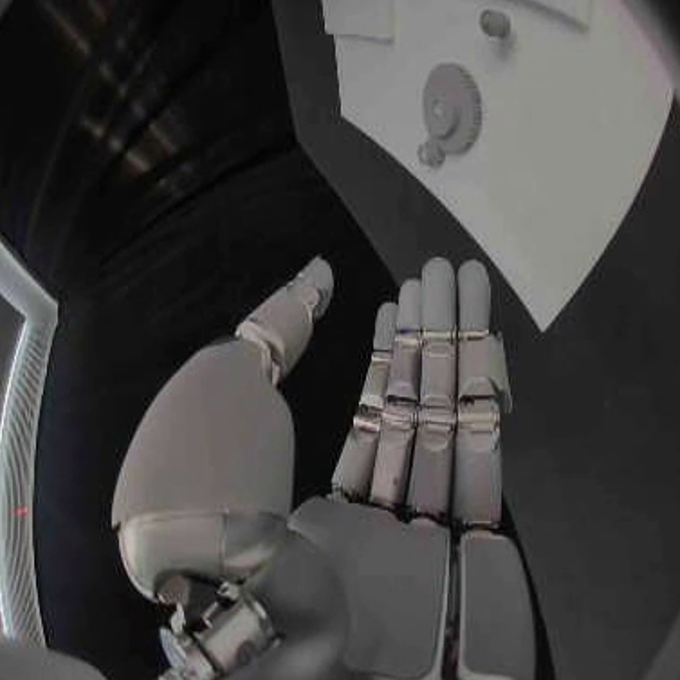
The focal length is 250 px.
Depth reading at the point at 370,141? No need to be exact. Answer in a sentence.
The depth is 12 inches.
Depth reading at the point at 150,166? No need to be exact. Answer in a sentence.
The depth is 39 inches.
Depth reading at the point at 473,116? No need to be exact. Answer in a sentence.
The depth is 5 inches.
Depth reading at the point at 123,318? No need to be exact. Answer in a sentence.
The depth is 35 inches.
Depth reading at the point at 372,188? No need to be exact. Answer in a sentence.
The depth is 14 inches.
